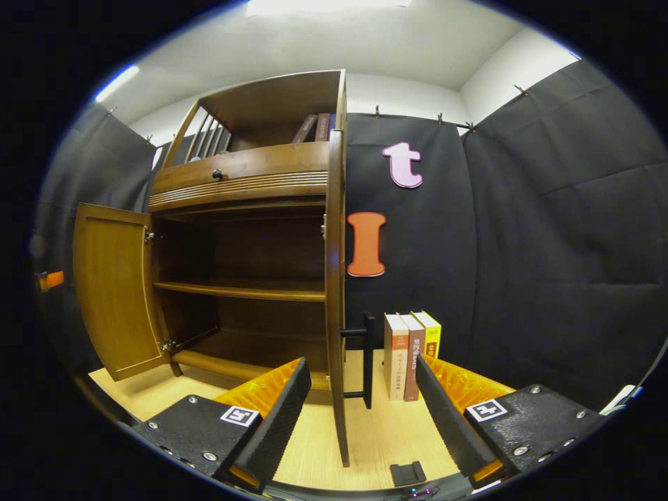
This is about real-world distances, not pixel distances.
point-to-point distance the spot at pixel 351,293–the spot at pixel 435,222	6 in
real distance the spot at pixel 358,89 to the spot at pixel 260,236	18 in
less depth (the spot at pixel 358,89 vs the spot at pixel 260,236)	the spot at pixel 260,236
